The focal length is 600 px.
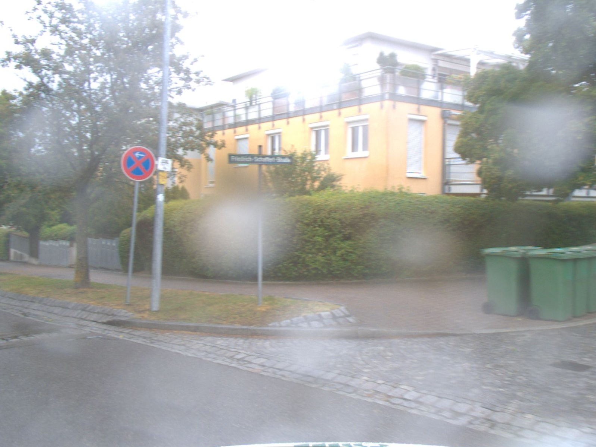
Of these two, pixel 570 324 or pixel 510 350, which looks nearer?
pixel 510 350

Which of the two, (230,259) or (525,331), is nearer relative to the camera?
(525,331)

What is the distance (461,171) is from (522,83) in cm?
1085

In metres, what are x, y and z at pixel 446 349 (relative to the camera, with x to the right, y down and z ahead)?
(1.79, 1.45, 7.24)

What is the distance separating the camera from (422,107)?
21958 millimetres

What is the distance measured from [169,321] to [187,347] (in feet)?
4.93

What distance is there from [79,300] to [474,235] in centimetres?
919

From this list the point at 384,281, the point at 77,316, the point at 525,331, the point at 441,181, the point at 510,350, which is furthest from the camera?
the point at 441,181

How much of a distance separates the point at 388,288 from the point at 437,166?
1040cm

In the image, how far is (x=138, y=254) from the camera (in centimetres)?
2267

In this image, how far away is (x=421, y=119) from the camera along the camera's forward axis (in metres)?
22.0

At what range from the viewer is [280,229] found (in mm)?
16235

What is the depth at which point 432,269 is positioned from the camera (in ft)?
50.8

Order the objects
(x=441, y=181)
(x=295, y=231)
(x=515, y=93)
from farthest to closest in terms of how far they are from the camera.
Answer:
1. (x=441, y=181)
2. (x=295, y=231)
3. (x=515, y=93)

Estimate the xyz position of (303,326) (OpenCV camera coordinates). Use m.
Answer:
(0.07, 1.35, 8.29)

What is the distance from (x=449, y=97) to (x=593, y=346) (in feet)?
55.5

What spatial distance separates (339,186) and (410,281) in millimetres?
6510

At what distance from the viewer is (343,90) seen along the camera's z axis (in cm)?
2325

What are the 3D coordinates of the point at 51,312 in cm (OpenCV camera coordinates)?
(-480, 166, 1184)

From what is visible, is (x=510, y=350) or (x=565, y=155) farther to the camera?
(x=565, y=155)

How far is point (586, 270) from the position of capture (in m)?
9.76

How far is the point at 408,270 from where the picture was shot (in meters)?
15.0

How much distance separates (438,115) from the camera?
73.6ft
